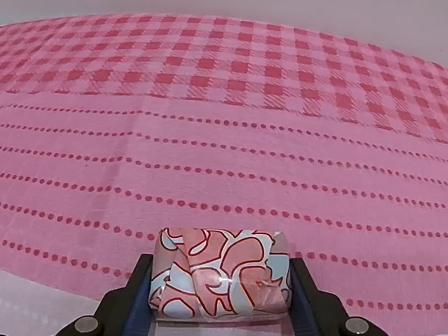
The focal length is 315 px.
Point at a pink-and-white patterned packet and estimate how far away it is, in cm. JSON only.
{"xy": [220, 275], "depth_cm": 10.2}
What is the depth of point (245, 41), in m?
0.253
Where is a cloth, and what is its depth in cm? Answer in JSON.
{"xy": [274, 144], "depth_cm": 17.4}
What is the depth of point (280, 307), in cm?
9.9
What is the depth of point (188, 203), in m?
0.148
